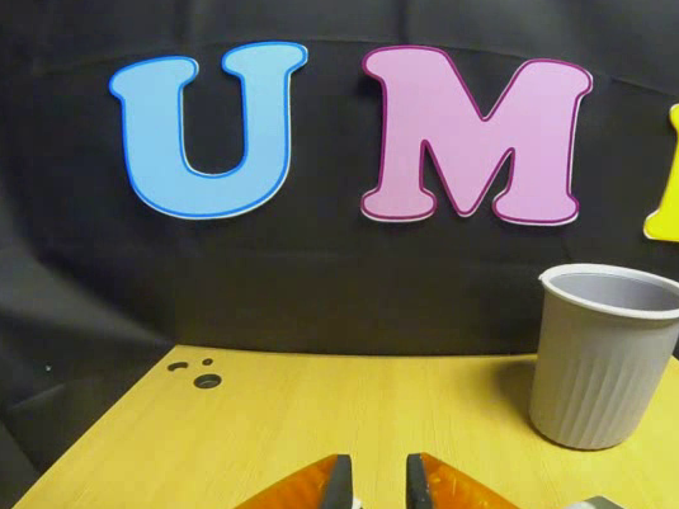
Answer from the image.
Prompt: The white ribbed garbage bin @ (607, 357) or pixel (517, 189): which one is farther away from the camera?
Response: Pixel (517, 189).

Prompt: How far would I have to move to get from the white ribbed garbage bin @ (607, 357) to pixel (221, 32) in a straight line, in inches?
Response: It's about 21.8in.

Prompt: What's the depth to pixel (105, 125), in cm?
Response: It's 44.9cm away.

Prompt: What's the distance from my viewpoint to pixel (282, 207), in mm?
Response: It's about 468mm away.

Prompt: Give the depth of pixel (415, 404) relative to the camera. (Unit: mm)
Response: Looks like 426mm.

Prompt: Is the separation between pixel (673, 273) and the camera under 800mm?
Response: Yep

